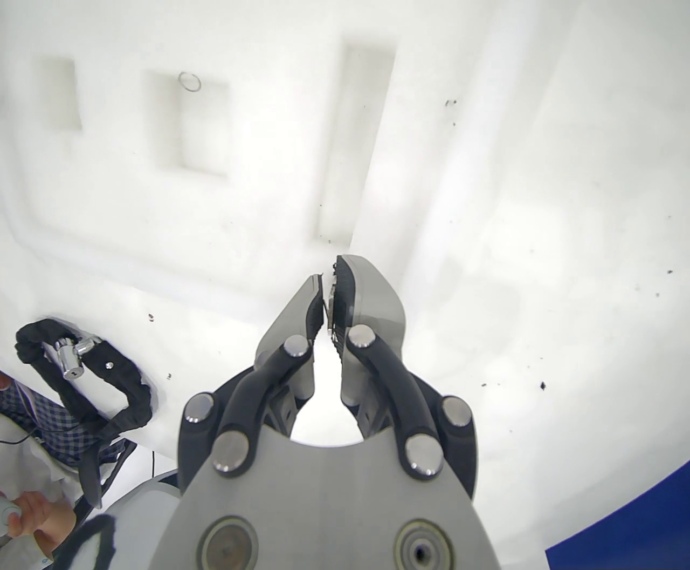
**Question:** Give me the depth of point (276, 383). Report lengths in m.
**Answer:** Approximately 0.074 meters.

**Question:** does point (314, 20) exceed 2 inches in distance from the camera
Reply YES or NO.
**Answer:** YES.

